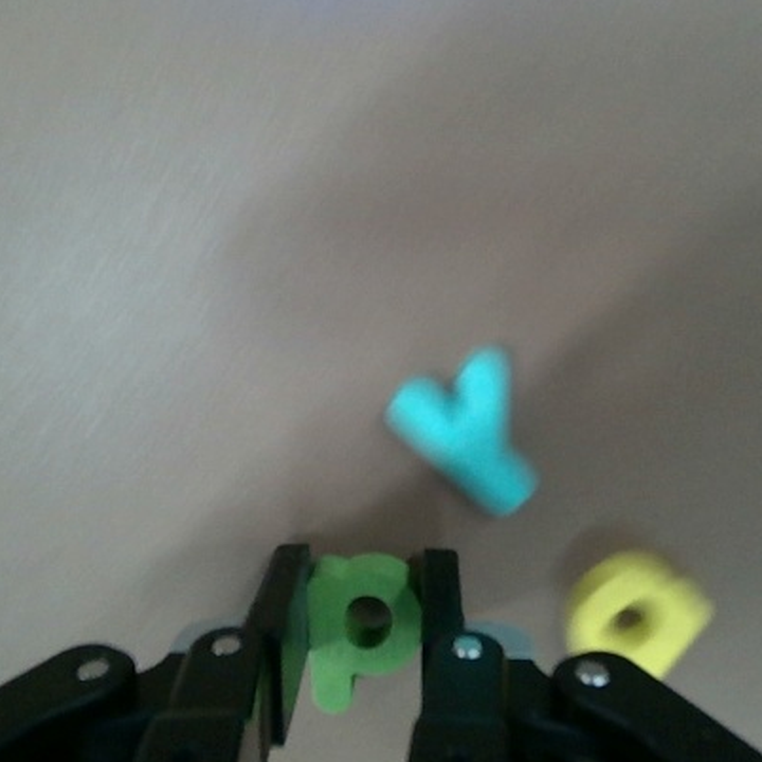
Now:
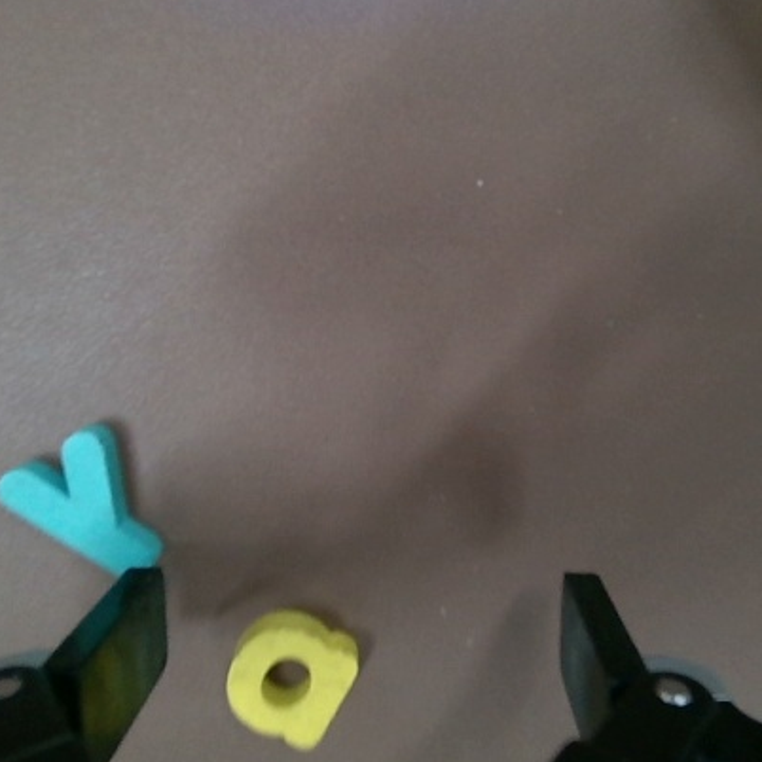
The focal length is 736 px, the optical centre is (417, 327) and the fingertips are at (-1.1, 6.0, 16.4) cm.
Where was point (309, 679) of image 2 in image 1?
[655, 620]
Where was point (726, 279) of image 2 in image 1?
out of view
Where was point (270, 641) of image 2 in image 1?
[619, 582]
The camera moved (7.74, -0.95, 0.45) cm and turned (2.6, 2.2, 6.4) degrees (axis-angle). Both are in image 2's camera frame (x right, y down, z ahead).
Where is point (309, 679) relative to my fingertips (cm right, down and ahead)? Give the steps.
Same point in image 1: (655, 620)
Lens distortion: small
Without the rotation = (655, 620) rotated by (-2.6, -2.2, -6.4) degrees = (661, 628)
Parallax in x = 661 - 309 = 352 px
Pixels from centre = 661 - 417 = 244 px
Depth = (focal length × move right - pixels from centre × move ahead) / parallax = (736 × 7.74 - 244 × 0.45) / 352 = (5696.64 - 109.8) / 352 = 5586.84 / 352 = 15.9 cm
Right of the camera = (x - centre x) × depth / focal length = (309 - 417) × 15.9 / 736 = -2.3 cm
Down from the camera = (y - centre y) × depth / focal length = (679 - 327) × 15.9 / 736 = 7.6 cm
From the fingertips = (right, down, depth) - fingertips = (-2.3, 7.6, 15.9) - (-1.1, 6.0, 16.4) = (-1.2, 1.6, -0.5) cm
Would closing now pinch that exact spot? maybe
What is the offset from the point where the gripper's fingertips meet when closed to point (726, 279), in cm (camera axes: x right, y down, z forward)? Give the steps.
Same point in image 1: out of view, so can't triangulate
Depth by eye ≈ 16.0 cm
Right of the camera = (x - centre x) × depth / focal length = (726 - 417) × 16.0 / 736 = 6.7 cm
Down from the camera = (y - centre y) × depth / focal length = (279 - 327) × 16.0 / 736 = -1.0 cm
From the fingertips = (right, down, depth) - fingertips = (6.7, -1.0, 16.0) - (-1.1, 6.0, 16.4) = (7.8, -7.0, -0.4) cm
Would closing now pinch that exact spot? no
